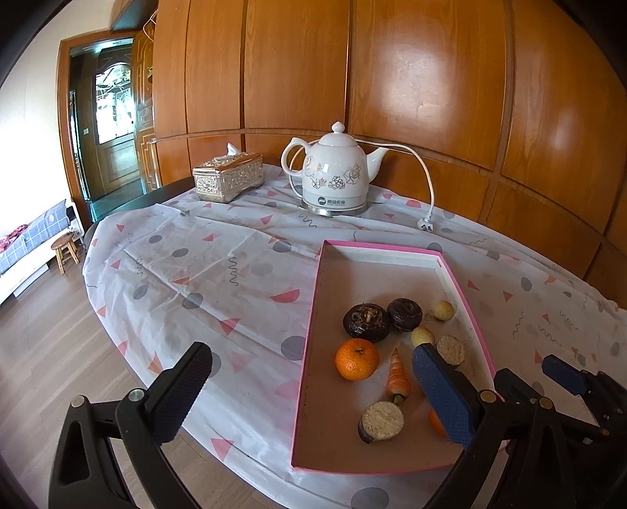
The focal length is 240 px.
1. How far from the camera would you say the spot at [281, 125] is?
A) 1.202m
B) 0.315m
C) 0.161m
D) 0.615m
D
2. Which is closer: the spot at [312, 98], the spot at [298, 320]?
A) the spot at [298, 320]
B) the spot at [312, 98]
A
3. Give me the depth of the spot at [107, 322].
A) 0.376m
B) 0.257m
B
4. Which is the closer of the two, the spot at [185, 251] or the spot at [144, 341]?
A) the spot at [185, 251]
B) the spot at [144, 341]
B
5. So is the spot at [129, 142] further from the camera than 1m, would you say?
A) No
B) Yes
B
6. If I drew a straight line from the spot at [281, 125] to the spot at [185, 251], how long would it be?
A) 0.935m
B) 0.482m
B
